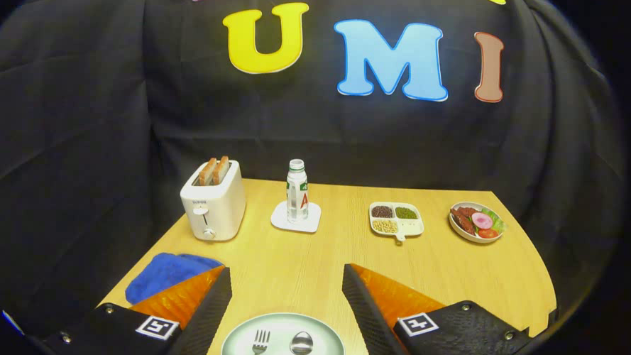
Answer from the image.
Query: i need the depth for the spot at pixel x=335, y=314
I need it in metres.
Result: 0.356
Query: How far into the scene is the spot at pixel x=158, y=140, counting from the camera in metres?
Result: 0.802
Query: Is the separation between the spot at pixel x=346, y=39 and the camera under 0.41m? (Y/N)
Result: N
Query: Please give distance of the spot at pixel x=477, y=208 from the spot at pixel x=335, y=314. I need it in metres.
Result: 0.599
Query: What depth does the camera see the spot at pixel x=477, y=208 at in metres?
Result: 0.635
